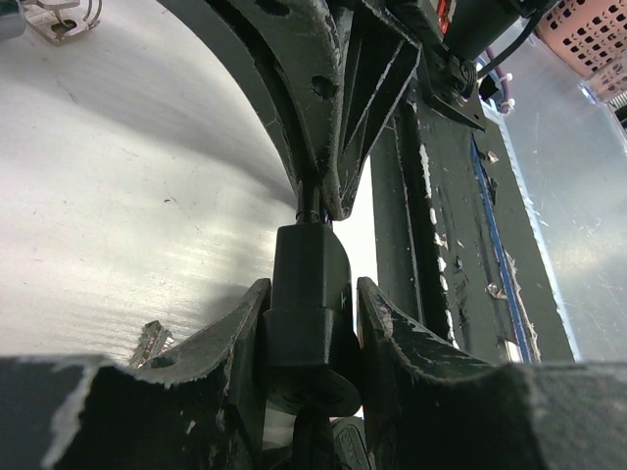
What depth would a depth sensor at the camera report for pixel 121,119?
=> 15.1 cm
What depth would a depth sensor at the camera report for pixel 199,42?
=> 19.5 cm
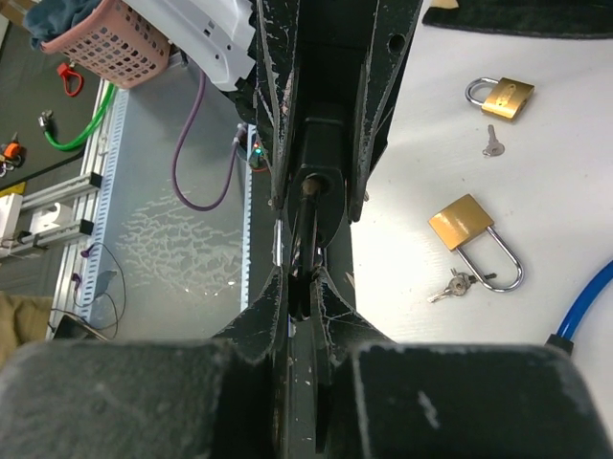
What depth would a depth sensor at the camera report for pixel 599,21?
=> 42.6 cm
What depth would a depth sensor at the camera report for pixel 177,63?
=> 79.8 cm
